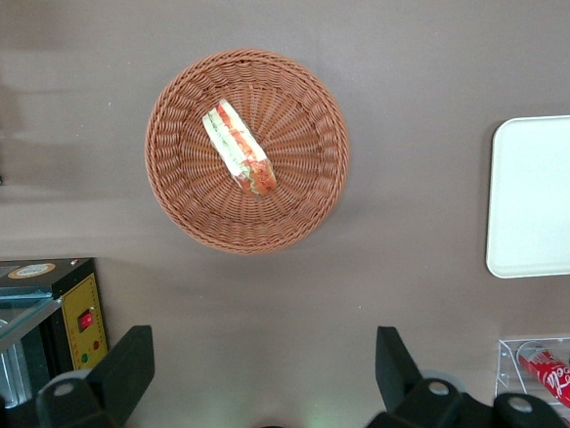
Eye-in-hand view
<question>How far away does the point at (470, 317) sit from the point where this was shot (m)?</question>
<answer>0.655 m</answer>
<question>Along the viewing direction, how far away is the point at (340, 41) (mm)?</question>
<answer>561 mm</answer>
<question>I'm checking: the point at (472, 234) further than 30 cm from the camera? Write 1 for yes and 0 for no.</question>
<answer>1</answer>
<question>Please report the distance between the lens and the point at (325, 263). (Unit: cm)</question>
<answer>63.7 cm</answer>
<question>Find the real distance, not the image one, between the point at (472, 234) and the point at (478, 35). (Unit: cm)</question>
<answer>31.0 cm</answer>
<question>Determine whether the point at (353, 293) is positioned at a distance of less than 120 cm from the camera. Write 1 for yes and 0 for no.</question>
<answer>1</answer>
